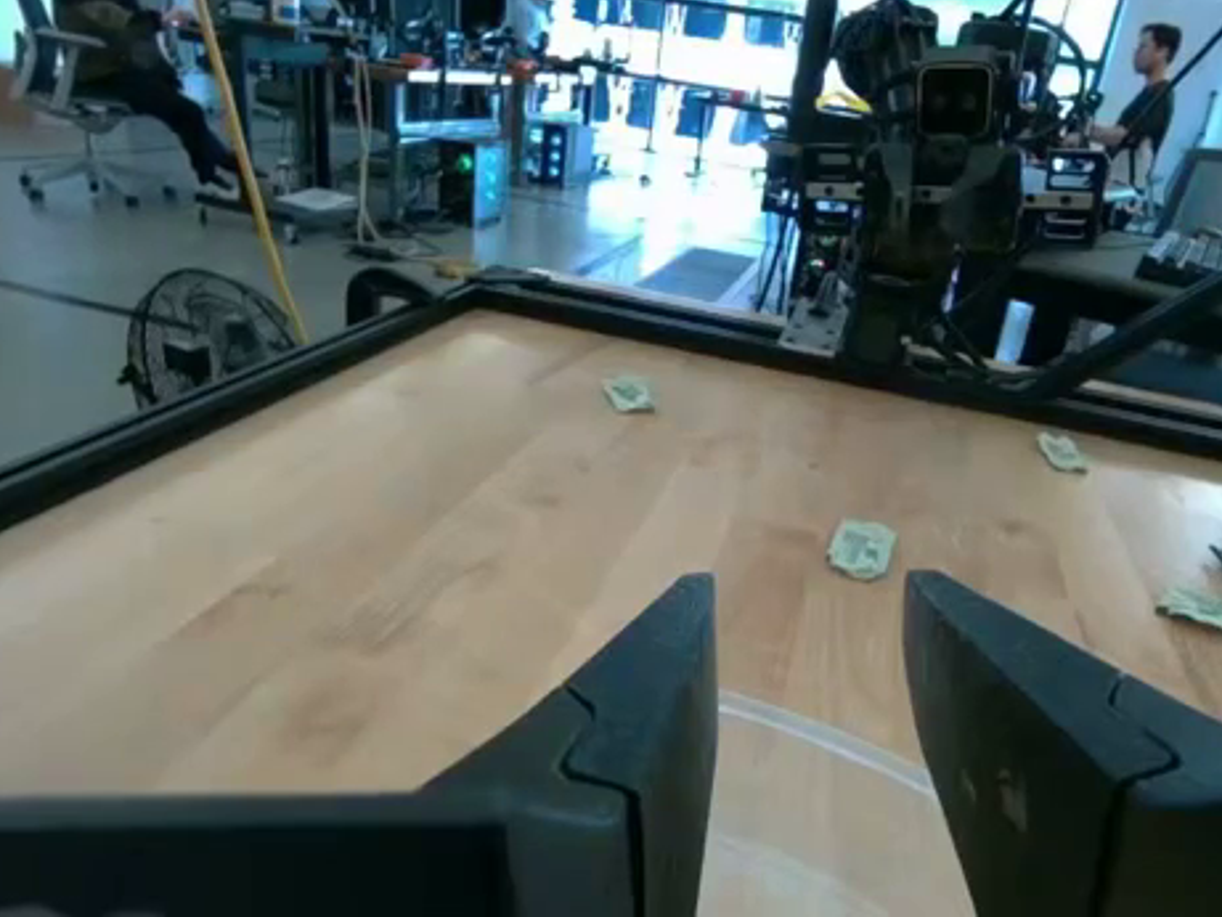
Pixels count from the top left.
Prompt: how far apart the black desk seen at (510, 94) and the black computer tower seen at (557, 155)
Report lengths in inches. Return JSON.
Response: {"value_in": 17.1}

